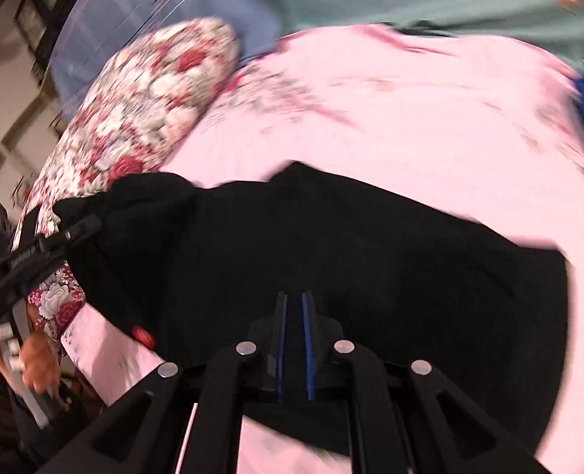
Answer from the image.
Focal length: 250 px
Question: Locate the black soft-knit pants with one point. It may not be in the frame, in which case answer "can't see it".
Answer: (337, 255)

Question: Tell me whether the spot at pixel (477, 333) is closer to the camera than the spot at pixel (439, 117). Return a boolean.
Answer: true

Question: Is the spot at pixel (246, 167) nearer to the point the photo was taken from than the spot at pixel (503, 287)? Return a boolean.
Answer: false

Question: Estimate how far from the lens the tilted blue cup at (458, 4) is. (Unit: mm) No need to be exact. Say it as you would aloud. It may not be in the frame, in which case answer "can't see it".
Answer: can't see it

